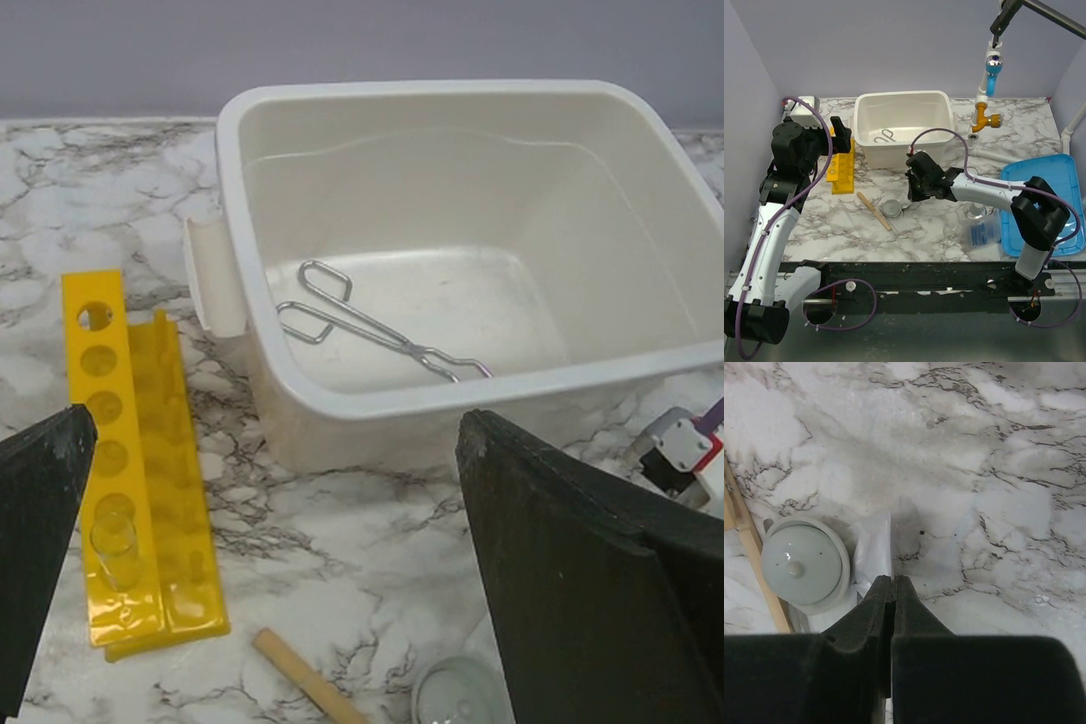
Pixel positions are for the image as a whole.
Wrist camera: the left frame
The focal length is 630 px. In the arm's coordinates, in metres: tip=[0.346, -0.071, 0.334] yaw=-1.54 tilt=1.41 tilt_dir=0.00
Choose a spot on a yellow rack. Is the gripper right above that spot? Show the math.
Yellow rack: at (131, 468)
Spot straight below the gripper: (210, 609)
Error right in the picture ≈ -0.054 m
Error up in the picture ≈ 0.064 m
Picture right, in the arm's axes = (cos(yaw), sin(yaw)) = (cos(-1.54), sin(-1.54)) = (0.031, -1.000)
Picture up, in the arm's axes = (-sin(yaw), cos(yaw)) = (1.000, 0.031)
Move = error right × picture right + error up × picture up = -0.054 × (0.031, -1.000) + 0.064 × (1.000, 0.031) = (0.062, 0.056) m
Target = tip + move = (0.346, -0.071) + (0.062, 0.056) = (0.408, -0.015) m
Distance to move = √(0.062² + 0.056²) = 0.084 m
Lined up (within 0.02 m)? 0.084 ≥ 0.02, so no
